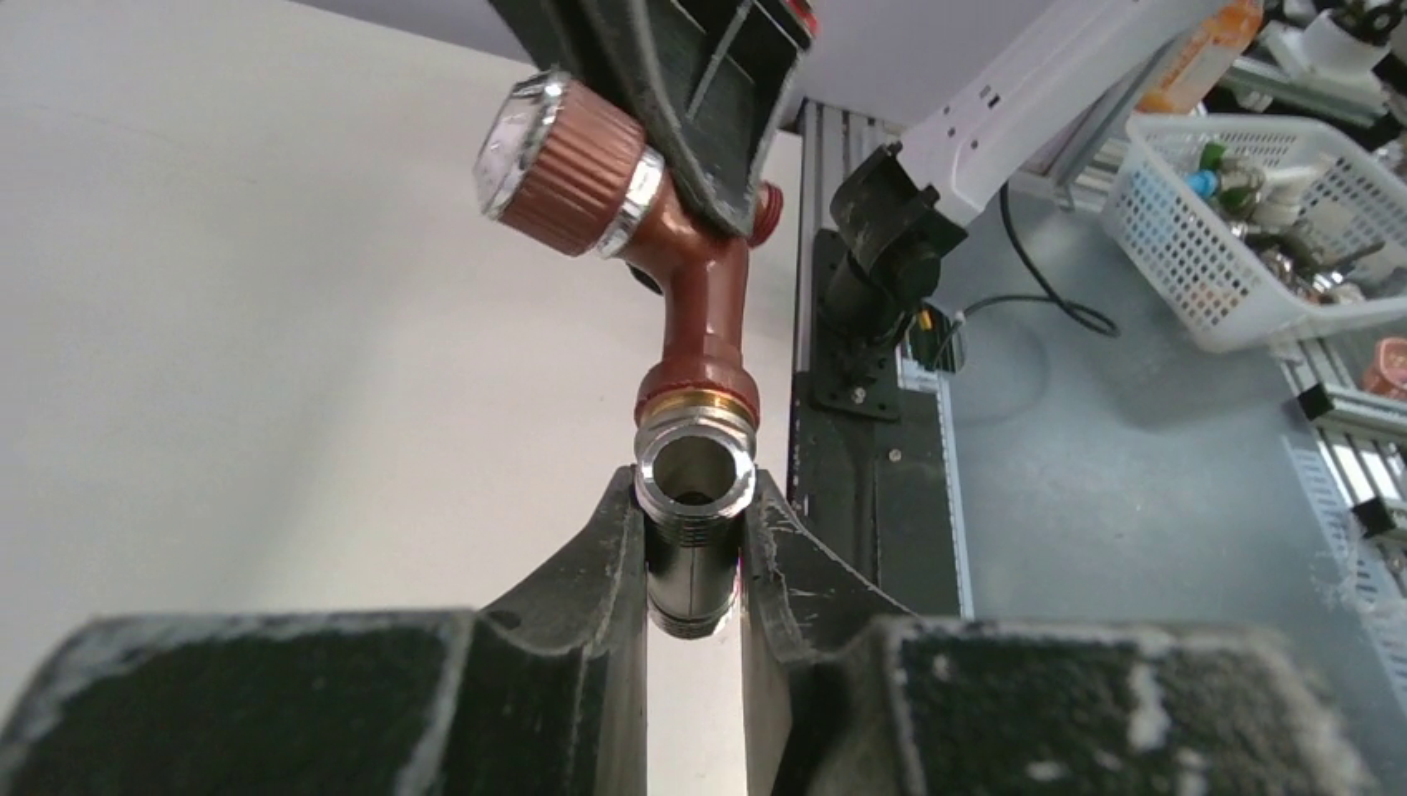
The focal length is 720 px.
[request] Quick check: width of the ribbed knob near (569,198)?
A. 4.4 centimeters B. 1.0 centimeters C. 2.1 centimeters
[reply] C.
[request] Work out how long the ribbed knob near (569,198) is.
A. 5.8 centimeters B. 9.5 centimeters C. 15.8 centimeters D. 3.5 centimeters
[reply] D.
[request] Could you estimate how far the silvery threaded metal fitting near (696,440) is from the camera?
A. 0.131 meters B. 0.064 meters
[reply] A.
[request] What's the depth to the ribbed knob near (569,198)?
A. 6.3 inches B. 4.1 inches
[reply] A.
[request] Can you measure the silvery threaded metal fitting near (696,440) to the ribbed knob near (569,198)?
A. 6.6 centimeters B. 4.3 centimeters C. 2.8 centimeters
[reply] A.
